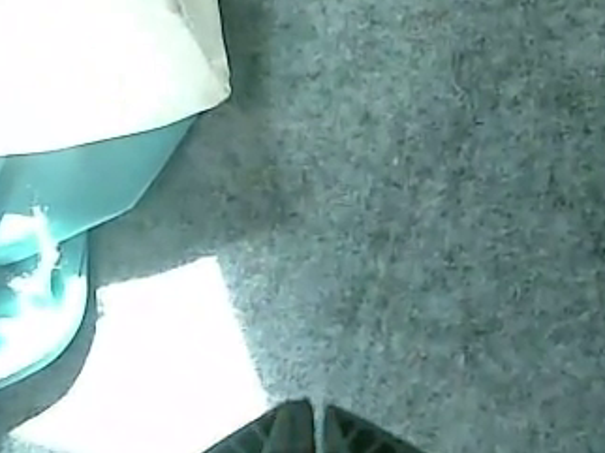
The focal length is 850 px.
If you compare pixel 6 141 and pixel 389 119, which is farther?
pixel 389 119

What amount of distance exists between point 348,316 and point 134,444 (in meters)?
0.084

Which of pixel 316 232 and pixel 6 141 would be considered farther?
pixel 316 232

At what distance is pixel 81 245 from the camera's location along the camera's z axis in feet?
0.949

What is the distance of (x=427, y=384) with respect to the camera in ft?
0.903

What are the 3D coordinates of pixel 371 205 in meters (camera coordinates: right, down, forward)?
(0.023, -0.007, 0.284)

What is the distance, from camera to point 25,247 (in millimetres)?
271

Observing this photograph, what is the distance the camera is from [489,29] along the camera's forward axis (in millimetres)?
285

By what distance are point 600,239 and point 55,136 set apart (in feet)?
0.563

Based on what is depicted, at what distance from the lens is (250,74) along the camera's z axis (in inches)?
11.60

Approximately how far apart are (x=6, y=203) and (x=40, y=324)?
4.2 centimetres

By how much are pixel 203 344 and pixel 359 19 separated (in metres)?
0.122

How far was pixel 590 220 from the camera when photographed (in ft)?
0.899

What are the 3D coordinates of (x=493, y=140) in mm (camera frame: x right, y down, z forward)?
(63, -29, 281)

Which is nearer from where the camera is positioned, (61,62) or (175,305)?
(61,62)

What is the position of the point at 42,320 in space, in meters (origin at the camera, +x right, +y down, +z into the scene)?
(-0.085, 0.031, 0.283)

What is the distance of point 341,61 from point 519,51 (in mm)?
60

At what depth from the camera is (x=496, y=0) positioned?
0.286 metres

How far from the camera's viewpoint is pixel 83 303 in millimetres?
291

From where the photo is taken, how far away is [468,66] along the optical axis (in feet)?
0.933

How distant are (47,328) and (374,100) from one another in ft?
0.432
